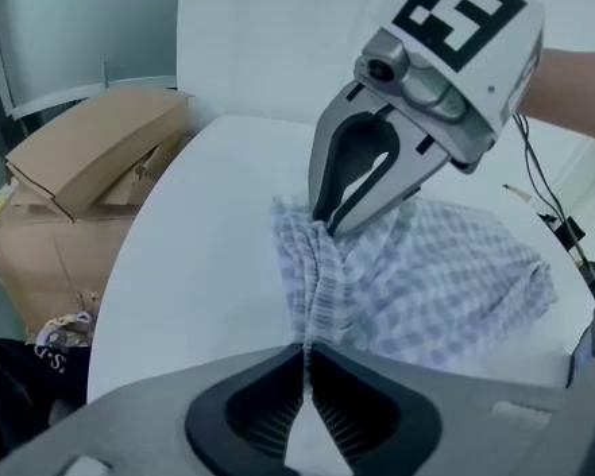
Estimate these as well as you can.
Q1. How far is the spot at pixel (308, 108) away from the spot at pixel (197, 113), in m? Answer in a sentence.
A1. distance from the spot at pixel (308, 108) to the spot at pixel (197, 113) is roughly 0.25 meters

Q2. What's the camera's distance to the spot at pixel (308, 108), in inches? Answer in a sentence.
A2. The spot at pixel (308, 108) appears at a camera distance of 17 inches.

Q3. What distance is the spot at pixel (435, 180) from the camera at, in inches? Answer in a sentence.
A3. The spot at pixel (435, 180) sits 15 inches from the camera.

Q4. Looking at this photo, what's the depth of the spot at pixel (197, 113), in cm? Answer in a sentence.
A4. Relative to the camera, the spot at pixel (197, 113) sits at a depth of 38 centimeters.

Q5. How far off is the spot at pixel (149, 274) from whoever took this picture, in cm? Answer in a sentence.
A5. The spot at pixel (149, 274) appears at a camera distance of 15 centimeters.

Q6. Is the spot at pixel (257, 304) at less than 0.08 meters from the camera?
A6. No.

